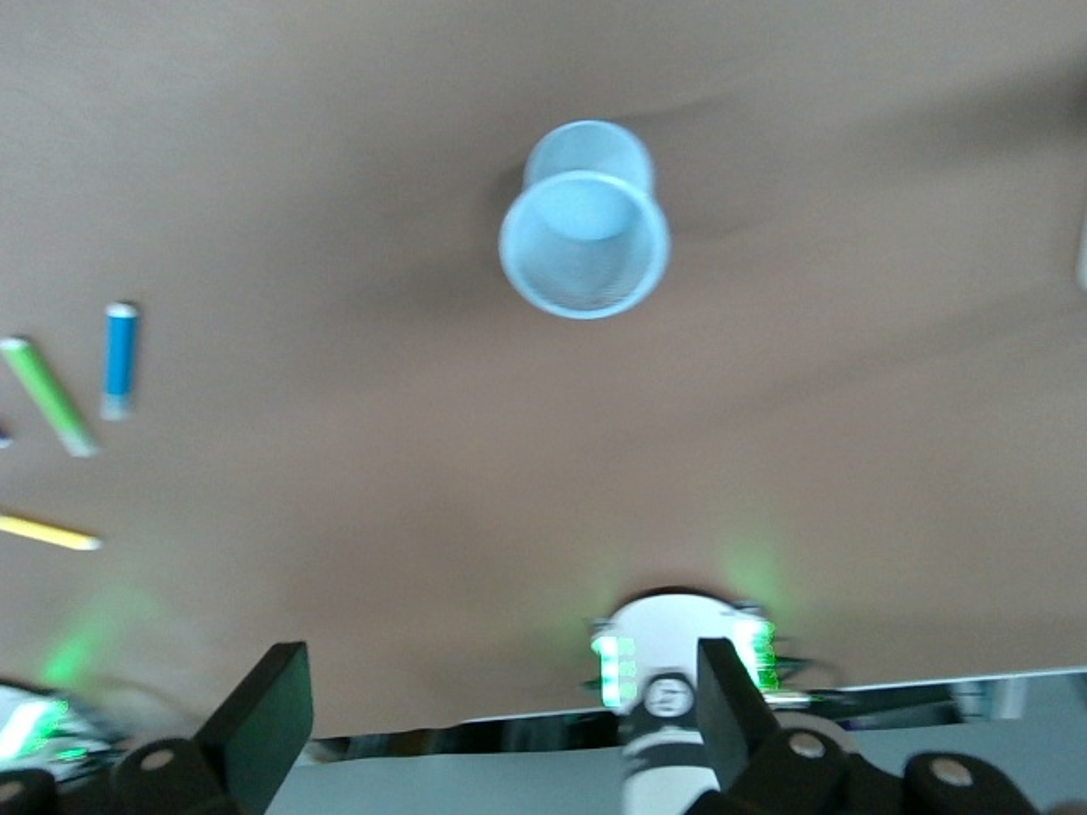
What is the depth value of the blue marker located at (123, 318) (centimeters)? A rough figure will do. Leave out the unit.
53
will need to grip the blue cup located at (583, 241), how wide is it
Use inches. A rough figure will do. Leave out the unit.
3
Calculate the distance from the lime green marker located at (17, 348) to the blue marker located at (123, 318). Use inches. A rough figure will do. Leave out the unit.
5
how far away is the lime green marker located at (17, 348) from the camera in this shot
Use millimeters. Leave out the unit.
561
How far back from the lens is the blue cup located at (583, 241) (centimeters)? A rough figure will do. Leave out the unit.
45
